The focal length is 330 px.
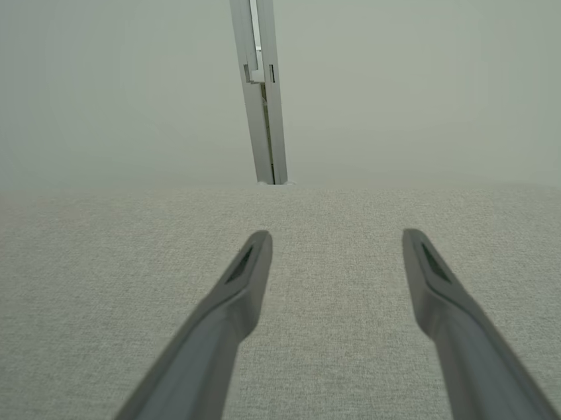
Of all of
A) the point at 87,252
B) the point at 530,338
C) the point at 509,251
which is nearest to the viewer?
the point at 530,338

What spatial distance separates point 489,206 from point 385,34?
0.42 meters

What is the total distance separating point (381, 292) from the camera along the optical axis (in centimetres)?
26.5

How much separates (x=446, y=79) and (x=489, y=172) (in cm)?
24.5

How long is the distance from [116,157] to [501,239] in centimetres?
84.6

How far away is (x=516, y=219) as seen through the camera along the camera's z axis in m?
0.35

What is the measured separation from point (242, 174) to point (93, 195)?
1.227ft

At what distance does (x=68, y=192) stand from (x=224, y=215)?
0.27 m

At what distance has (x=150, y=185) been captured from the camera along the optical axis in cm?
88.1

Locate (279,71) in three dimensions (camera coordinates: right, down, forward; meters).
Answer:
(-0.001, -0.290, 0.689)

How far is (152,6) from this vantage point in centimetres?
67.5

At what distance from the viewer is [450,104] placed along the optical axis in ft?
2.14

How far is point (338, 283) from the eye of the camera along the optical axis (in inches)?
10.99

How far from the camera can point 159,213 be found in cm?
42.0

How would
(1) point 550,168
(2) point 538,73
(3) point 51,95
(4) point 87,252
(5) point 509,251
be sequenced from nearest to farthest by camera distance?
(5) point 509,251 < (4) point 87,252 < (2) point 538,73 < (1) point 550,168 < (3) point 51,95

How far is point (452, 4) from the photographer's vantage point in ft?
1.87

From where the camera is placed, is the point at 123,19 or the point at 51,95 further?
the point at 51,95

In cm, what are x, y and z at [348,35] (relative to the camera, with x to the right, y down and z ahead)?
(13.4, -34.4, 63.1)

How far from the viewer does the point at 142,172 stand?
34.15 inches

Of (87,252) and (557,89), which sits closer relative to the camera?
(87,252)

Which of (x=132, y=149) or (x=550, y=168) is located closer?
(x=550, y=168)

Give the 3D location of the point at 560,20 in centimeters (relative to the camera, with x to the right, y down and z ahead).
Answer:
(52.6, -36.3, 54.3)

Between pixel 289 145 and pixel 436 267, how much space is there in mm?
698
